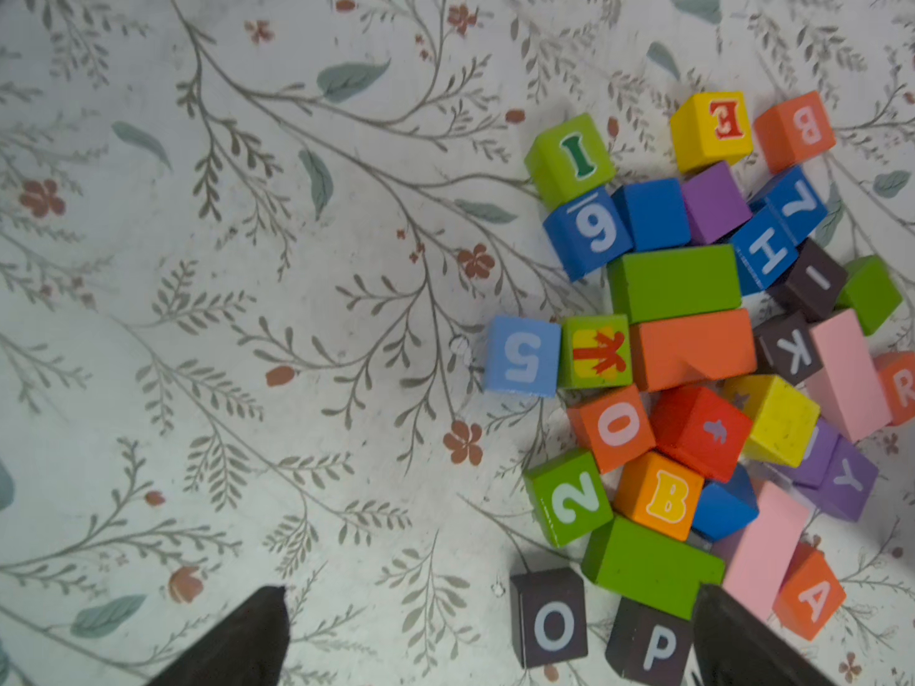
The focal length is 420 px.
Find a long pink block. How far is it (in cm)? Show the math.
Position in the image: (847, 388)
Endpoints: (821, 322), (861, 439)
Size in the image = √((861 - 821)² + (439 - 322)²) = 124 px
Physical size ≈ 5.9 cm
Depth = focal length × physical size / size in the image = 420 × 5.9 / 124 = 20.0 cm
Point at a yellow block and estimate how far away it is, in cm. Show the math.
Position in the image: (709, 123)
Endpoints: (704, 93), (717, 162)
Size in the image = √((717 - 704)² + (162 - 93)²) = 70 px
Physical size ≈ 3.2 cm
Depth = focal length × physical size / size in the image = 420 × 3.2 / 70 = 19.2 cm
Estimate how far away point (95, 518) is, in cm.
15.0
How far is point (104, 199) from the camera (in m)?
0.15
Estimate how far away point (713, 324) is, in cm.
19.6
